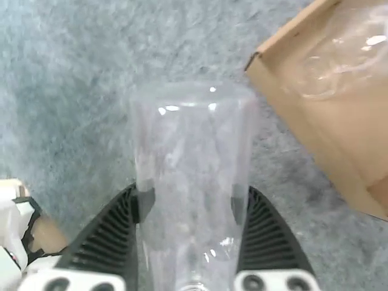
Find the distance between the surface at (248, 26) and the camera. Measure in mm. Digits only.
242
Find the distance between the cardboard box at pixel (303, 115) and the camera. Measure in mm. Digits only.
194
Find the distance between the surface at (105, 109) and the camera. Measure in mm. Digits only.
239
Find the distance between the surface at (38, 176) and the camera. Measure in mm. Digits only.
237
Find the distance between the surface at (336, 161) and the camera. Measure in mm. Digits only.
201
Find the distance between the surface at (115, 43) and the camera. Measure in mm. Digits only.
241
